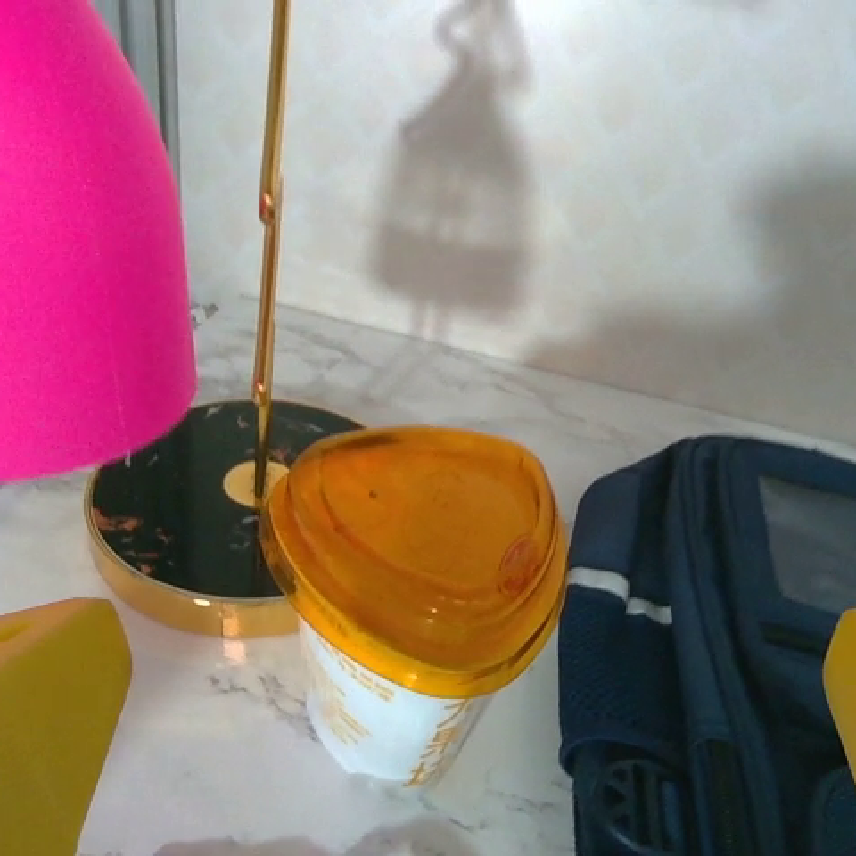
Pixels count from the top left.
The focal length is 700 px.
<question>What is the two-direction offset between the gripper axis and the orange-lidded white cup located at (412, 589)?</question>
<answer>left 0.018 meters, down 0.063 meters</answer>
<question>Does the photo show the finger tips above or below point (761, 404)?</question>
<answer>below</answer>
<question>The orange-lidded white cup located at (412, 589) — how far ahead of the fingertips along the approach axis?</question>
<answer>0.079 meters</answer>
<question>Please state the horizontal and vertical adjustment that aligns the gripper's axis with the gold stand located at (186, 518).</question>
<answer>left 0.133 meters, down 0.119 meters</answer>
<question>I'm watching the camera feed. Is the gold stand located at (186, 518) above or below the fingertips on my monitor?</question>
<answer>above</answer>
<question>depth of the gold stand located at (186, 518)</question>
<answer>0.315 meters</answer>
